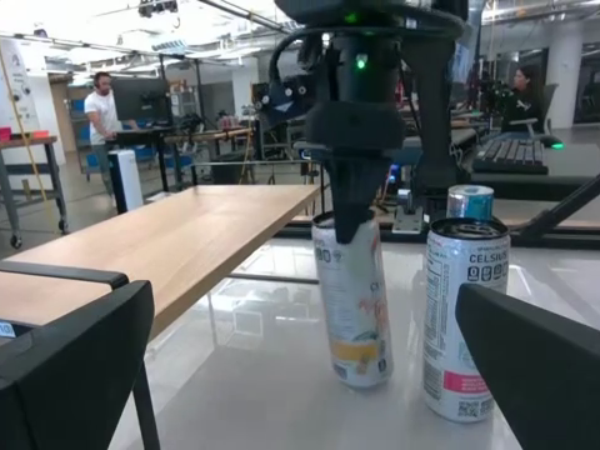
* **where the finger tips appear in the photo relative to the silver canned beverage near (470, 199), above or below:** below
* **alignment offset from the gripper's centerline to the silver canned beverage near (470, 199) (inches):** 5.8 to the right and 1.2 down
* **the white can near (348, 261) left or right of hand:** right
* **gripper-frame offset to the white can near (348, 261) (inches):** 2.1 to the right, 3.4 down and 8.2 forward
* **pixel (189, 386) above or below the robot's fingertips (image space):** below
